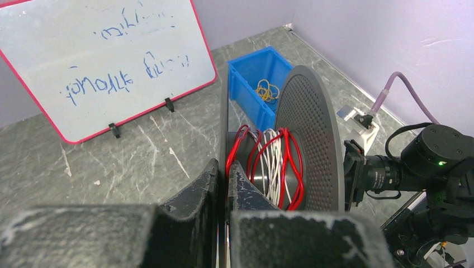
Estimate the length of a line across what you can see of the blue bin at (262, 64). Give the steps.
Physical span ≈ 19.0 cm
Edges: (245, 113), (265, 48)
Span in the image = √((265 − 245)² + (113 − 48)²) = 68 px
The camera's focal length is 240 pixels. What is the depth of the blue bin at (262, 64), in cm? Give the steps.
Depth = focal length × physical span ÷ span in the image = 240 × 19.0 ÷ 68 = 67.1 cm
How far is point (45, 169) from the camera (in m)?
0.554
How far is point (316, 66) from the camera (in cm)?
82.2
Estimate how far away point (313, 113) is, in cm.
16.3
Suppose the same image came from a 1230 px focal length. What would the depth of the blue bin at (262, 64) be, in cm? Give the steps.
Depth = focal length × physical span ÷ span in the image = 1230 × 19.0 ÷ 68 = 343.7 cm
